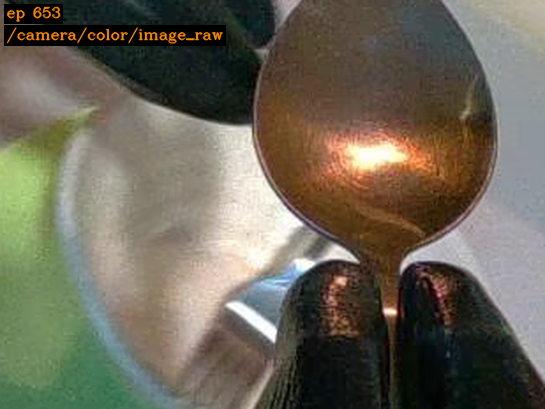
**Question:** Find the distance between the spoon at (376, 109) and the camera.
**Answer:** The depth is 4.8 in.

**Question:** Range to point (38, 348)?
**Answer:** I'd say 8.7 in.

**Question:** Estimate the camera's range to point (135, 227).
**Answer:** It's 9.3 in away.

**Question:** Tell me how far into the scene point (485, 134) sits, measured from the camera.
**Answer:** Its depth is about 4.8 in.

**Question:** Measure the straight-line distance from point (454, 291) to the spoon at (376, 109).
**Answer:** The distance is about 1.7 in.

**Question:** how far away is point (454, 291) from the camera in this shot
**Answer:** 3.4 in from the camera.

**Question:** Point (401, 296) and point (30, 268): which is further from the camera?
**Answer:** Point (30, 268) lies farther out.

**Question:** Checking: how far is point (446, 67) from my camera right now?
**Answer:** Approximately 4.9 in.

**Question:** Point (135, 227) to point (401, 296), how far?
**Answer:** The distance is about 6.0 in.

